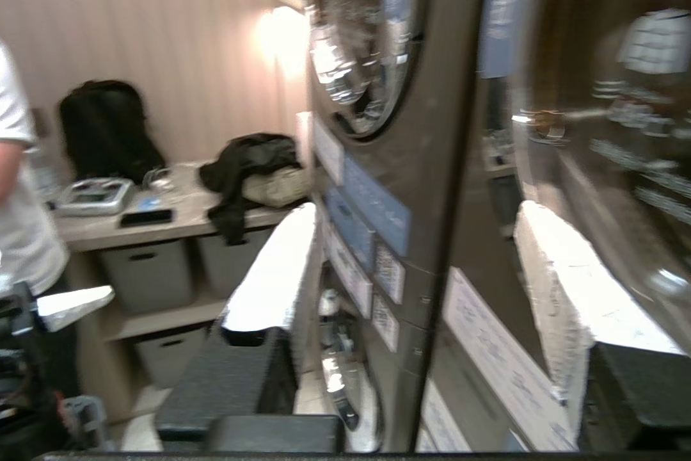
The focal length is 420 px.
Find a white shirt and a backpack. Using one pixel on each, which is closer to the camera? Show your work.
White shirt: pixel (15, 229), depth ≈ 93.7 cm
Backpack: pixel (112, 151), depth ≈ 124.9 cm
Depths: 93.7 < 124.9
Closer: white shirt
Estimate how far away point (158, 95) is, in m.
1.422
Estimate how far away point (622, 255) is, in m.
0.337
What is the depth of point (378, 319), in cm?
89.1
